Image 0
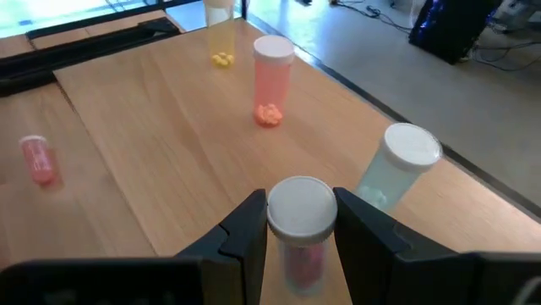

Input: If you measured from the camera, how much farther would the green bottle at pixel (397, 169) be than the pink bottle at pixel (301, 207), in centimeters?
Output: About 2.8 centimetres
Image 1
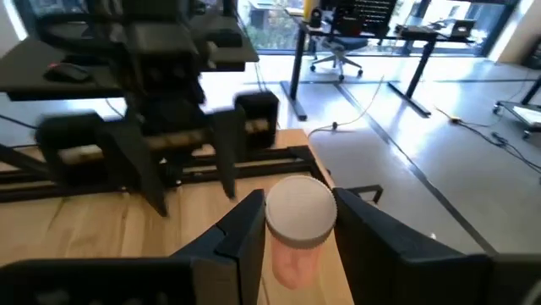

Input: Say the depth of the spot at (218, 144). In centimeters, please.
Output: About 21.5 centimetres
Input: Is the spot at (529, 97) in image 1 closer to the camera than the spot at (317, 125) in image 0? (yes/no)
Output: No
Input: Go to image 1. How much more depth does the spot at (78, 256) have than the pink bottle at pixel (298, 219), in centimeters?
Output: About 36.3 centimetres
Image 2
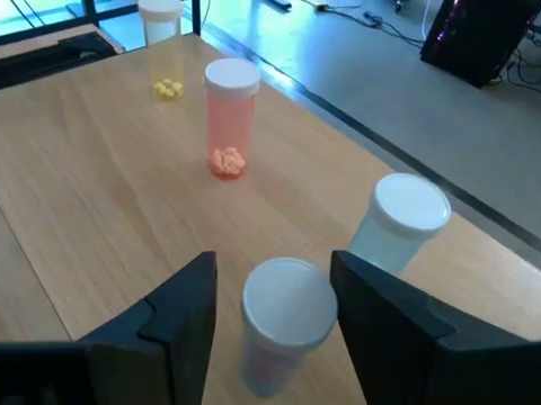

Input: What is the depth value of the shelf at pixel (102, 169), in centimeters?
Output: About 20.2 centimetres
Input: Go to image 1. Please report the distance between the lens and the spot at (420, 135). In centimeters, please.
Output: About 252.7 centimetres
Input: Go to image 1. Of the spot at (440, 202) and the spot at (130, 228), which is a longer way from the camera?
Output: The spot at (440, 202)
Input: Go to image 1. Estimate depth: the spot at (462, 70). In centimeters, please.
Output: About 401.9 centimetres
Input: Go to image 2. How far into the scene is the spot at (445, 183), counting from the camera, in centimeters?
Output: About 175.9 centimetres
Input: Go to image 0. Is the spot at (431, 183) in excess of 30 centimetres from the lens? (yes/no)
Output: No
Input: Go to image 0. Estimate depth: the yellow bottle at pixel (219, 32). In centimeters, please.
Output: About 23.3 centimetres
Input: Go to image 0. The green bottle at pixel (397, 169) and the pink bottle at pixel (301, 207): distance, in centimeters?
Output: About 5.6 centimetres
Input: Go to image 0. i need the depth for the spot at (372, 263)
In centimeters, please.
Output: About 6.9 centimetres
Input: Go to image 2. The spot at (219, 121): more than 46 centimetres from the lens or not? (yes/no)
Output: No
